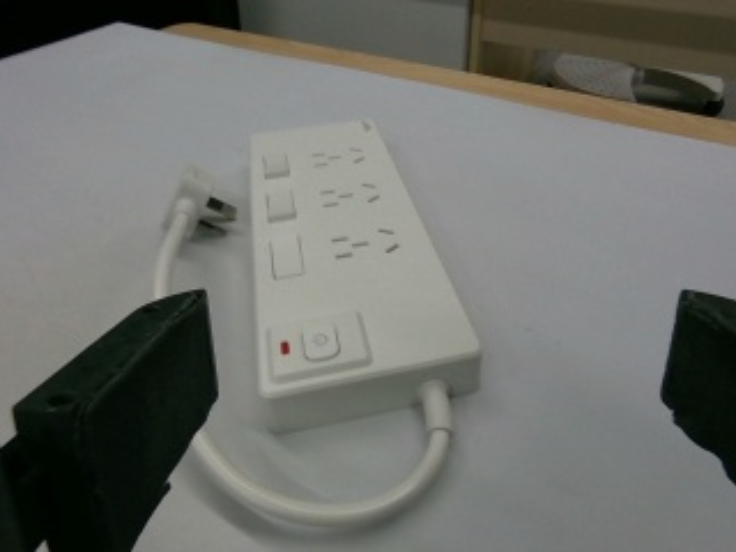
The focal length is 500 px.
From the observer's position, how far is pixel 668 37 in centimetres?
122.9

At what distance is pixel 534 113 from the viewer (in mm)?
393

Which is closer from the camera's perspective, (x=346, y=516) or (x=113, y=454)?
(x=113, y=454)

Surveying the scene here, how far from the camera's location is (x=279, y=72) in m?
0.491

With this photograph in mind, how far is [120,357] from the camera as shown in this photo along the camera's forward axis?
0.233ft

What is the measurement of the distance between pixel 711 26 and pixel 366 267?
1.400 metres

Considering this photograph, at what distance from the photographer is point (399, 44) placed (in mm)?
1538

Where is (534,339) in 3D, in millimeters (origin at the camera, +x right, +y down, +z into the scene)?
(75, 29, 222)

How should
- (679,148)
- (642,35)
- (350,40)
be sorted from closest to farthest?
(679,148)
(642,35)
(350,40)

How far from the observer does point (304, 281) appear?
0.223 m

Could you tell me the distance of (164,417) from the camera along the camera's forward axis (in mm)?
77

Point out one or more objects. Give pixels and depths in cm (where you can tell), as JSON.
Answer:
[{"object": "power strip", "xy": [350, 251], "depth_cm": 23.6}, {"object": "looped cord", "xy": [309, 511]}]

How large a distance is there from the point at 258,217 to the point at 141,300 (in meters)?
0.071

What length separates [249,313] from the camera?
245mm

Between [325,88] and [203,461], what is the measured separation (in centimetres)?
36.6

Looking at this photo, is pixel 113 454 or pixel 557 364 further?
pixel 557 364

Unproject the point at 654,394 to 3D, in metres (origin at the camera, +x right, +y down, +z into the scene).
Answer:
(0.116, 0.048, 0.196)

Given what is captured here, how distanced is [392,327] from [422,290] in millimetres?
24
